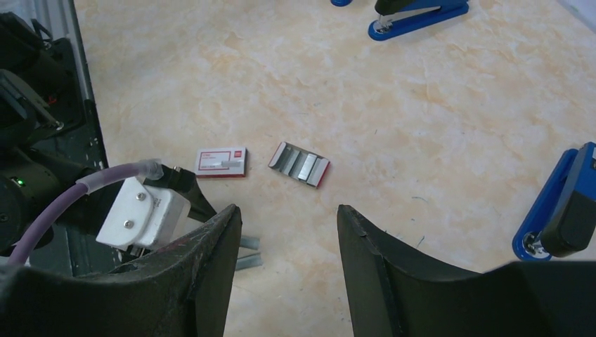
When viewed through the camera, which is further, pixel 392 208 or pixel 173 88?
pixel 173 88

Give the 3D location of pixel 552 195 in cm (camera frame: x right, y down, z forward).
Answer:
(28.9, 2.8, 34.1)

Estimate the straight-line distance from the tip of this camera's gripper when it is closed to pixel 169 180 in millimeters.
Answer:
112

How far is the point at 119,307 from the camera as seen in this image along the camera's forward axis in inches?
1.89

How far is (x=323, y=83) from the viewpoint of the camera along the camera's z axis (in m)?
0.44

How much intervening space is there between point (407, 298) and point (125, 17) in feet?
2.19

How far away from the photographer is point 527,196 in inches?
13.88

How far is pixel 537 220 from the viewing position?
0.33 metres

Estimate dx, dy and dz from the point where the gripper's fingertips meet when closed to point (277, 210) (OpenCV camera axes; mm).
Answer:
(-21, 30, 234)

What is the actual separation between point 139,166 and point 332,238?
0.765 ft

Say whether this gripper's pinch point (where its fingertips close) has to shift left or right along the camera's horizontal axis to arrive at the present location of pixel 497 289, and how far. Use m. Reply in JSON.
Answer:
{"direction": "right", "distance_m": 0.030}

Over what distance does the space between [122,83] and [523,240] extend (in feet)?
1.97

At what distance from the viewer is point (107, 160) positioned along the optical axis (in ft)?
1.45

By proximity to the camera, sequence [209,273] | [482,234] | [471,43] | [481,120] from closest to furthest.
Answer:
[209,273], [482,234], [481,120], [471,43]

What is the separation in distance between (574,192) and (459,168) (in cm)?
11.0

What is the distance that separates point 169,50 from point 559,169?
22.85 inches

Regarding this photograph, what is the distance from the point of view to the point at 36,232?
6.38 inches

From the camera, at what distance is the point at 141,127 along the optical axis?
1.495 ft

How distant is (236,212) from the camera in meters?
0.14

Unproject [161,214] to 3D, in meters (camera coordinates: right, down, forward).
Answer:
(-0.093, 0.030, 0.206)

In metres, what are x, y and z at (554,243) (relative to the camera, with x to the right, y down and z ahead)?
(0.241, 0.068, 0.282)

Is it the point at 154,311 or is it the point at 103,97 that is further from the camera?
the point at 103,97

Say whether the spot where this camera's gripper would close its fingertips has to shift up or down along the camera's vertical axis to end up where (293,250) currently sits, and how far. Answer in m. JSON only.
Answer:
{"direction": "down", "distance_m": 0.075}

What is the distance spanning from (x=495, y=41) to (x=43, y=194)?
551mm

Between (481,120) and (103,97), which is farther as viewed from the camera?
(103,97)

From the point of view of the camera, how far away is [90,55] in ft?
1.72

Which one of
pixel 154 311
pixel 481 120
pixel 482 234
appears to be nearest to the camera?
pixel 154 311
